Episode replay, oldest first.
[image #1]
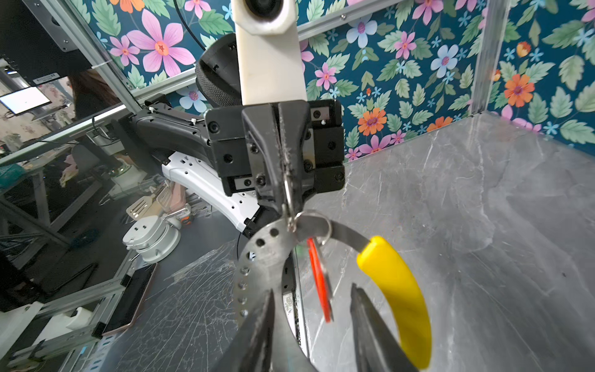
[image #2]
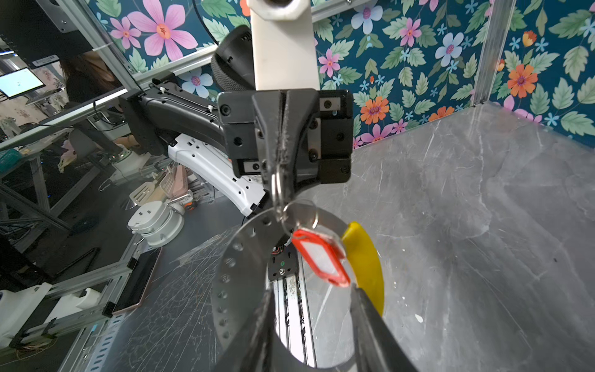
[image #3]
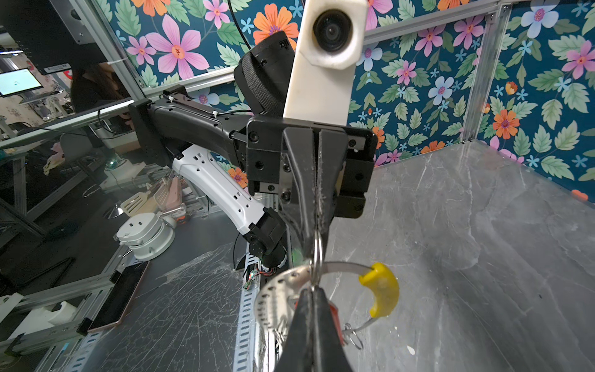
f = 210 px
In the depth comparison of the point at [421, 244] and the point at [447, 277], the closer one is the point at [447, 277].
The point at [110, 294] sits 55.3 cm from the camera.
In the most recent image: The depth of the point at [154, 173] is 100.4 cm.
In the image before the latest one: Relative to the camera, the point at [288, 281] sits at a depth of 46.3 cm.
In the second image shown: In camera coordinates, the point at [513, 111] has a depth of 66.0 cm.
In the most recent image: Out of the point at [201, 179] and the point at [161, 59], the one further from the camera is the point at [161, 59].
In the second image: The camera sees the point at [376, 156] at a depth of 67.2 cm.
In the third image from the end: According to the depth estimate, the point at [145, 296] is 55.5 cm from the camera.
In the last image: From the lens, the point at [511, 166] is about 62.9 cm away.
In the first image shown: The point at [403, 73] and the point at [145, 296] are 95.9 cm apart.
